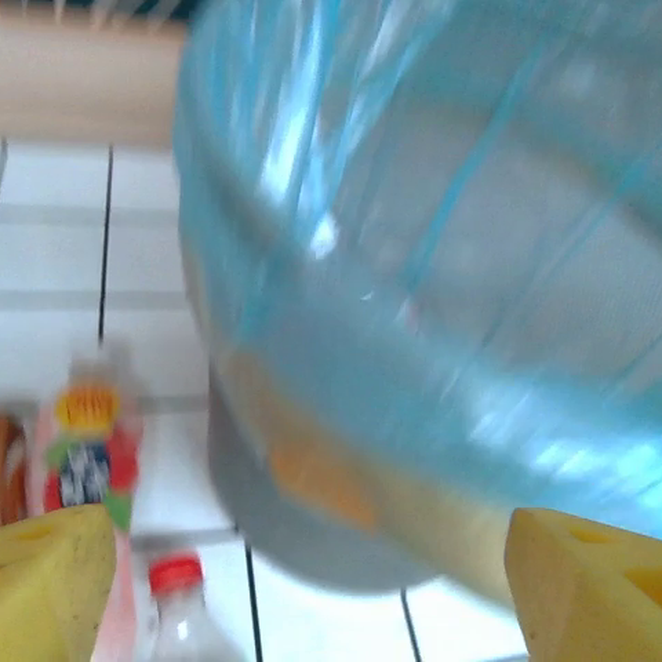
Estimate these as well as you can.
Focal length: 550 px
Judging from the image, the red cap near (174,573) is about 2.9cm long.
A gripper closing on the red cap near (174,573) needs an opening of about 1.9cm.
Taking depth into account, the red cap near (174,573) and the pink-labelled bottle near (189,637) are 4.9cm apart.
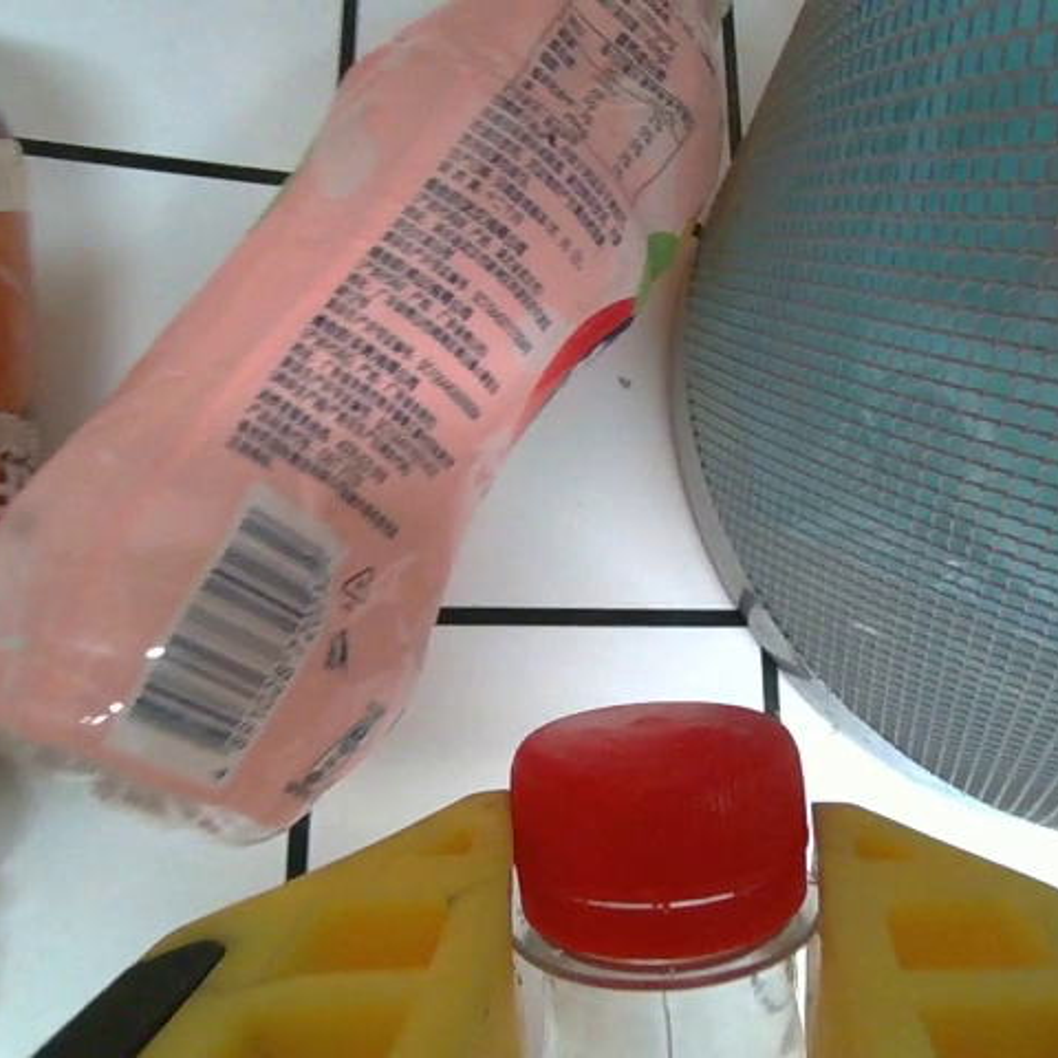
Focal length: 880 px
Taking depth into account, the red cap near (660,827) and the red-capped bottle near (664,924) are 0.7cm apart.
